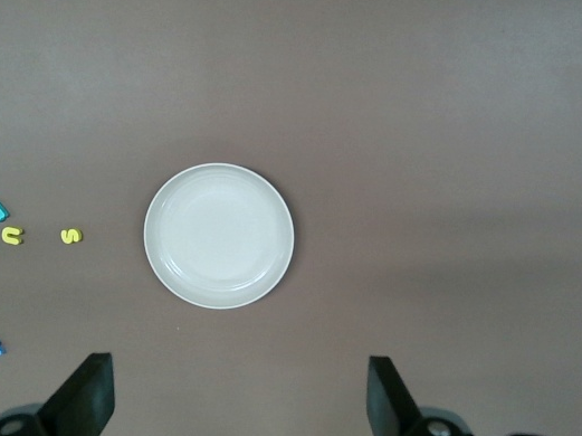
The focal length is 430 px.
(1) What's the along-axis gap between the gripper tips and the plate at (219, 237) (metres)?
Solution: Looks like 0.43 metres.
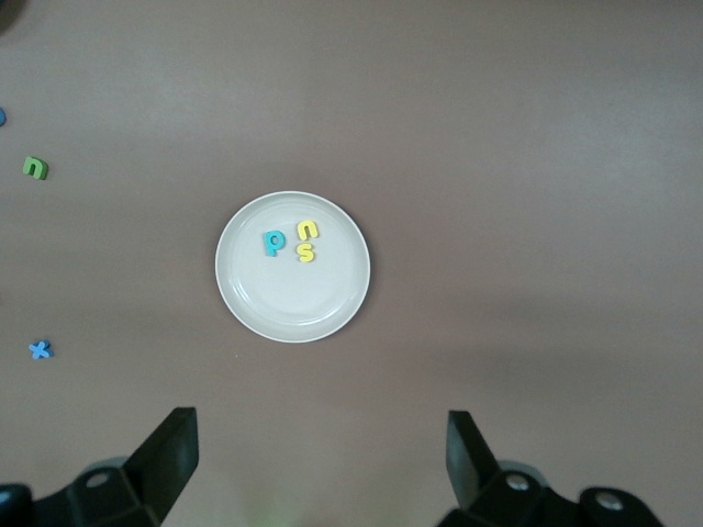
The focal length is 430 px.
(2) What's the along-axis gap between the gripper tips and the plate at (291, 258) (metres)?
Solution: Looks like 0.40 metres.
